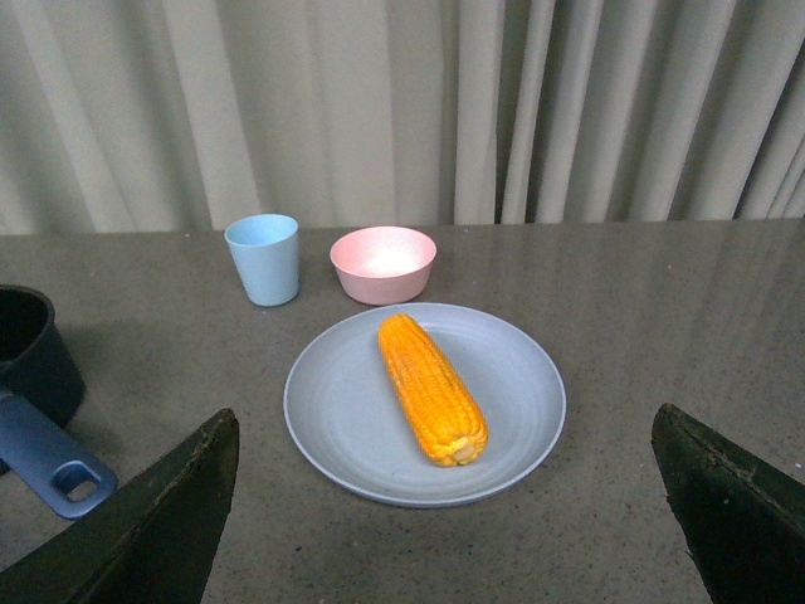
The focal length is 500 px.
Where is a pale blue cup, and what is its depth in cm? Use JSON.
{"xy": [264, 257], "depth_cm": 50.8}
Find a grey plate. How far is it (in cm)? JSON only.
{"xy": [340, 417], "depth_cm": 40.4}
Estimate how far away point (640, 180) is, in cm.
72.4
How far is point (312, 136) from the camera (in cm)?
68.3
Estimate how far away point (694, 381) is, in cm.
44.2
